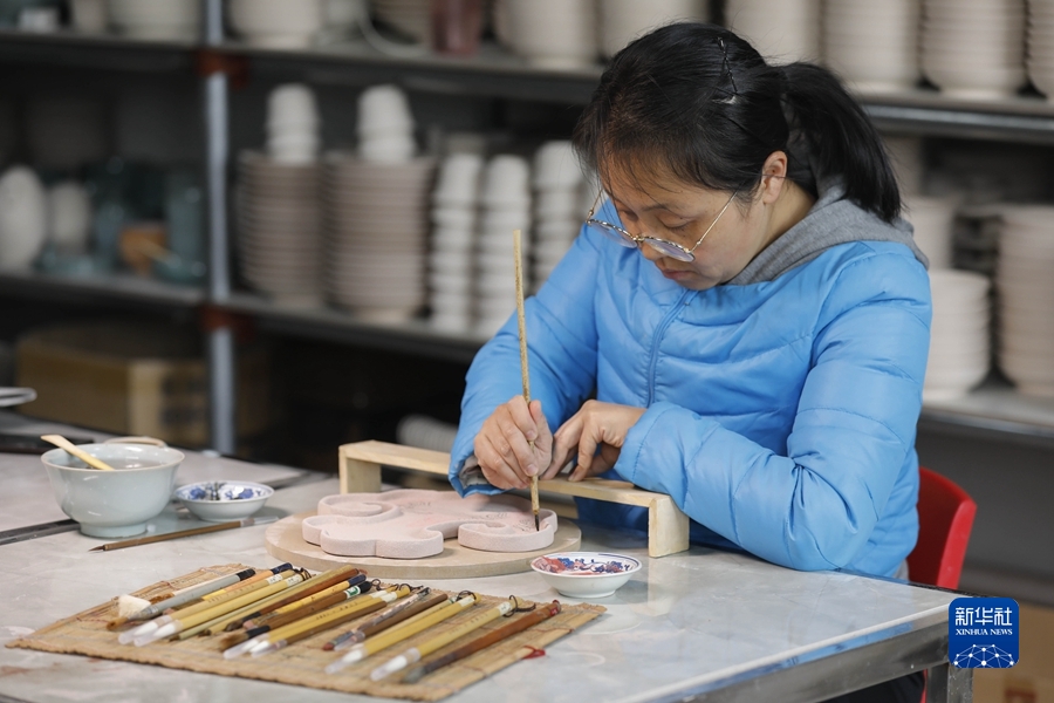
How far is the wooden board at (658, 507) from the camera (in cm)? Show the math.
Endpoints: (339, 457), (690, 529)
Physical size ≈ 34.9 cm
Size in the image = √((690 - 339)² + (529 - 457)²) = 358 px
Focal length ≈ 3110 px
Depth = focal length · physical size / size in the image = 3110 · 34.9 / 358 = 303.2 cm
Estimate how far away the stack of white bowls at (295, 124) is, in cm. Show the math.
Endpoints: (293, 83), (293, 164)
Physical size ≈ 11.2 cm
Size in the image = 164 - 83 = 81 px
Depth = focal length · physical size / size in the image = 3110 · 11.2 / 81 = 430.0 cm
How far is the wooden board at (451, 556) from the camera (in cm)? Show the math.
Endpoints: (264, 538), (579, 548)
Physical size ≈ 29.3 cm
Size in the image = √((579 - 264)² + (548 - 538)²) = 315 px
Depth = focal length · physical size / size in the image = 3110 · 29.3 / 315 = 289.3 cm
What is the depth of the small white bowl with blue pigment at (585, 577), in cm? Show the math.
Endpoints: (531, 567), (641, 567)
Physical size ≈ 9.9 cm
Size in the image = 641 - 531 = 110 px
Depth = focal length · physical size / size in the image = 3110 · 9.9 / 110 = 279.9 cm
